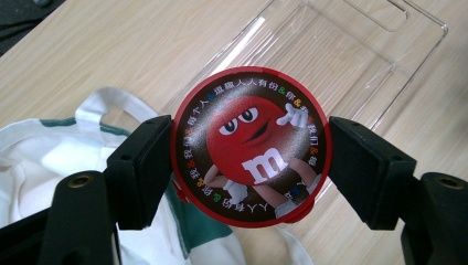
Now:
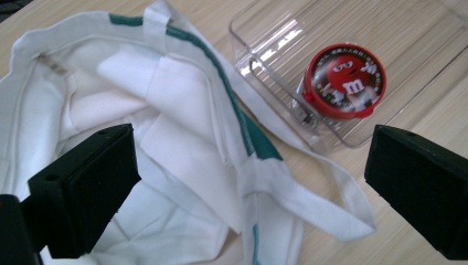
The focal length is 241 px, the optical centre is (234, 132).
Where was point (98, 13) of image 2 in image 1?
[29, 121]
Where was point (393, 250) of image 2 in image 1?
out of view
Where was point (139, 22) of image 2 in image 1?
[73, 122]
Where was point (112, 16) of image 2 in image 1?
[43, 121]
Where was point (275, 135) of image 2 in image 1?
hidden
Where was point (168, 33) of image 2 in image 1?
[103, 130]
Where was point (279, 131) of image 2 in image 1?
hidden
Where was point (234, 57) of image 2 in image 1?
hidden
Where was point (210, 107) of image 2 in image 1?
hidden
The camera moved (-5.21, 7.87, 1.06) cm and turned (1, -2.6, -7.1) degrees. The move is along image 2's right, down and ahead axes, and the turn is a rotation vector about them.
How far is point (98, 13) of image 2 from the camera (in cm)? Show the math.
Match in image 1: (29, 121)
Lens distortion: small
With the camera's turn undone = (29, 121) rotated by (-1, 2.6, 7.1) degrees = (50, 102)
Parallax in y = 102 - 13 = 89 px
Pixels from centre = 102 - 132 = -30 px
Depth = (focal length · move down - pixels from centre · move ahead) / parallax = (241 · 7.87 - (-30) · 1.06) / 89 = (1896.67 - (-31.8)) / 89 = 1928.47 / 89 = 21.7 cm
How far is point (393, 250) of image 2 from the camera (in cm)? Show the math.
Match in image 1: out of view, so can't triangulate
Estimated depth ≈ 24.1 cm
